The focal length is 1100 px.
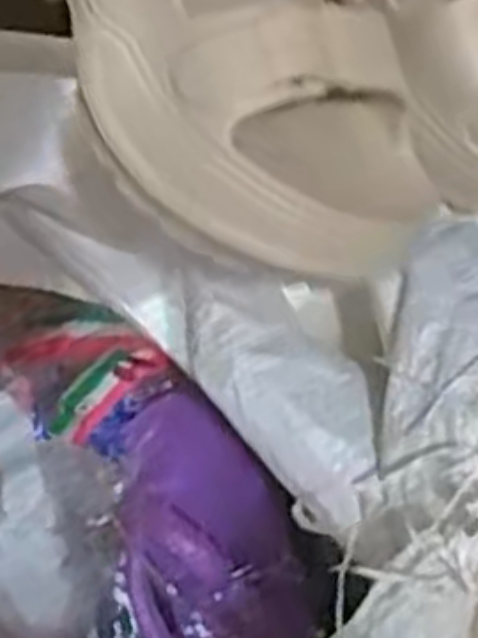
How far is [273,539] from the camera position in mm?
628

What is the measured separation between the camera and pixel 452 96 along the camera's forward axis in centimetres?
36.8

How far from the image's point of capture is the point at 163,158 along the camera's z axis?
1.057ft

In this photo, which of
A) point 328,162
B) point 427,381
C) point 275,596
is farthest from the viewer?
point 275,596

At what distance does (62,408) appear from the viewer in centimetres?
61.6

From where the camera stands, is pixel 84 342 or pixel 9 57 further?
pixel 84 342

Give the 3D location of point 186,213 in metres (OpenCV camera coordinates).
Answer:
(-0.015, -0.031, 0.323)

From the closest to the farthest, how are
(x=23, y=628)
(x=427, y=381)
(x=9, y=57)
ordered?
(x=427, y=381) → (x=9, y=57) → (x=23, y=628)

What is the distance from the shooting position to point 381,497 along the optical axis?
450mm

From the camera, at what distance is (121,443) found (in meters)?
0.71

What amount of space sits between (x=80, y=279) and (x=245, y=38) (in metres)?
0.32

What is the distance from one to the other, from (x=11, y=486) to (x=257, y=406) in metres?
0.38

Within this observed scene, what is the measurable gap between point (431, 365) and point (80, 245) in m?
0.24

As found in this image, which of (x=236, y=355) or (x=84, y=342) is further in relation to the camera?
(x=84, y=342)

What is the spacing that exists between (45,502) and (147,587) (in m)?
0.15

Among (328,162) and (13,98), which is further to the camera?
(13,98)

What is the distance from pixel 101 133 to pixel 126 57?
24mm

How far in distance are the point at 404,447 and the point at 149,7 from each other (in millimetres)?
203

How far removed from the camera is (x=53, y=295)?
2.115ft

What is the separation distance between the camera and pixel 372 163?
364mm

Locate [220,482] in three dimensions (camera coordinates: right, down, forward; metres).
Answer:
(-0.011, 0.095, 0.664)

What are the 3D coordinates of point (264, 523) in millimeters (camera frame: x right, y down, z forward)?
(15, 113, 636)

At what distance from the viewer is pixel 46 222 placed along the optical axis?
616 mm
